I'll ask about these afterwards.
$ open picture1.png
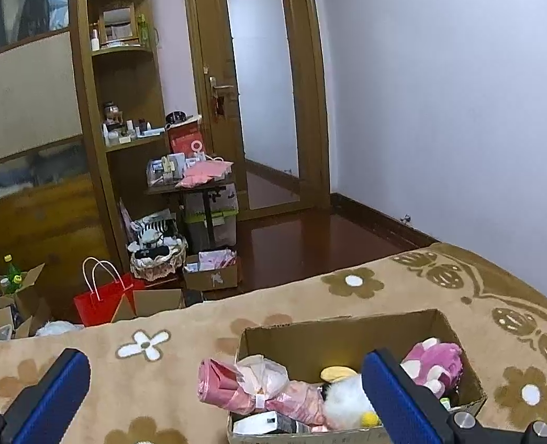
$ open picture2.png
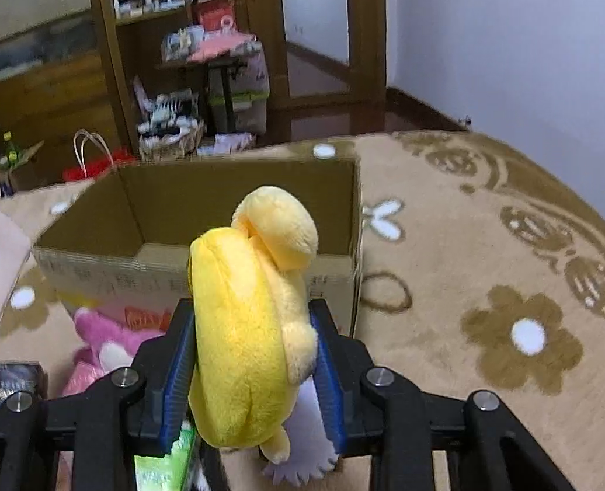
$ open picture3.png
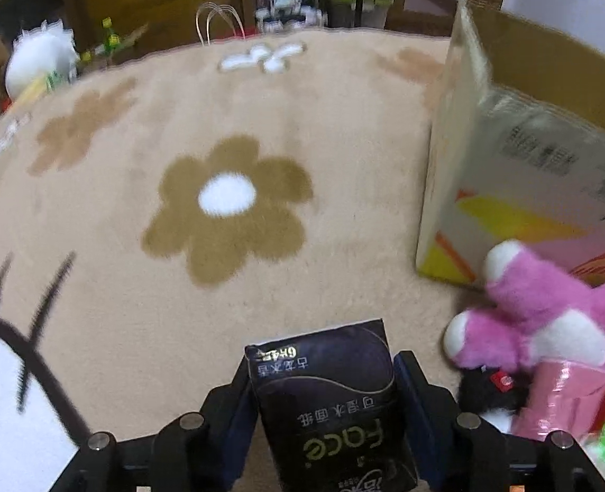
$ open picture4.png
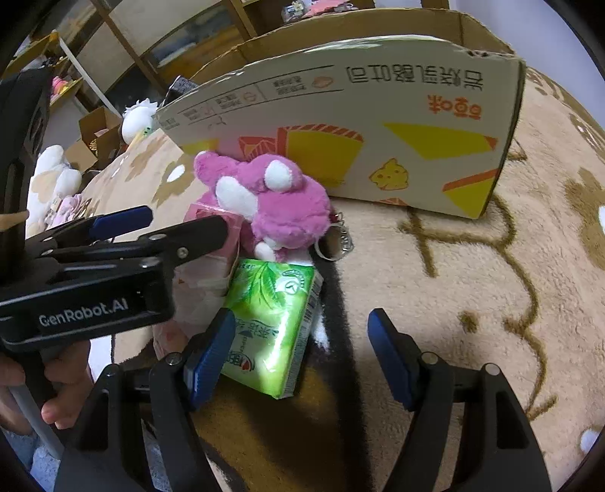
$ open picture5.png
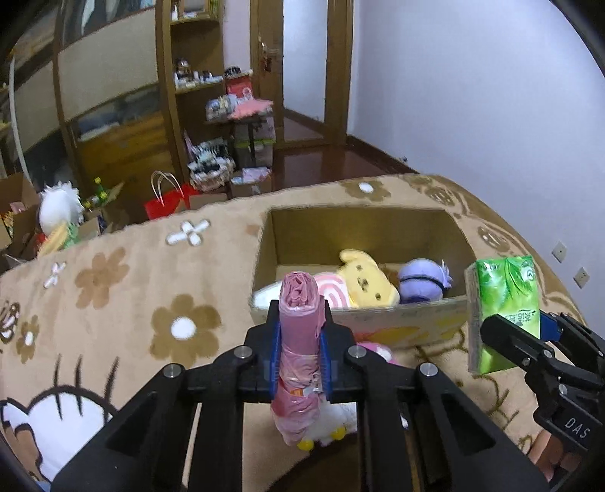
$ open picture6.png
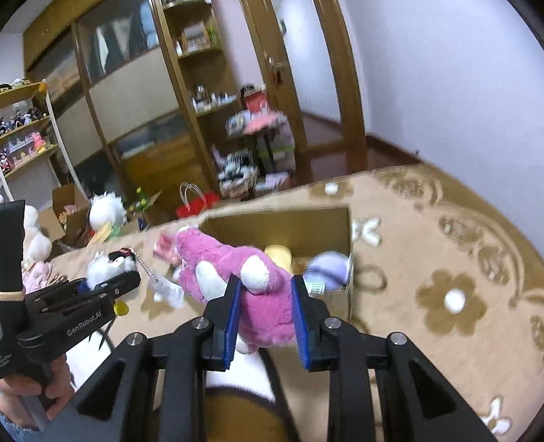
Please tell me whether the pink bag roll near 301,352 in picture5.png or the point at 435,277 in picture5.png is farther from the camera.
point at 435,277 in picture5.png
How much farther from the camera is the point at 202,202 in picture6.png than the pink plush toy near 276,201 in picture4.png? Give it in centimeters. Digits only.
95
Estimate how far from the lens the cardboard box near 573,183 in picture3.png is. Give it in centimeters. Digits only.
8
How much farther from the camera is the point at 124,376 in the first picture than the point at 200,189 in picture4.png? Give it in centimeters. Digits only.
15
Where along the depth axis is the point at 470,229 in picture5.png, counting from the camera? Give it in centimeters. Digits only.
42
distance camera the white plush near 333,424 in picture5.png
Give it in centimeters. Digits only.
18
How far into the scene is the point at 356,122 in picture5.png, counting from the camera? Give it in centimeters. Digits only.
201
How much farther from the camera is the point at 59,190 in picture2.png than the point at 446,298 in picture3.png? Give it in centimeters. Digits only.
37
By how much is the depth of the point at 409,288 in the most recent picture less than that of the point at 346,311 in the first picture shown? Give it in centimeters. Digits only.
26
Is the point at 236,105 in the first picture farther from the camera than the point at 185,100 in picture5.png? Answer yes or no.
yes
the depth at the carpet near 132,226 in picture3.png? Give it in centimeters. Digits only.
20
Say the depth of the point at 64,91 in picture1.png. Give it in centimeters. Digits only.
106
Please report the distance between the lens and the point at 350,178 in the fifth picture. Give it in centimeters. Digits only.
166
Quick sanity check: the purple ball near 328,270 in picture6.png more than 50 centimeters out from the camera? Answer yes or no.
no
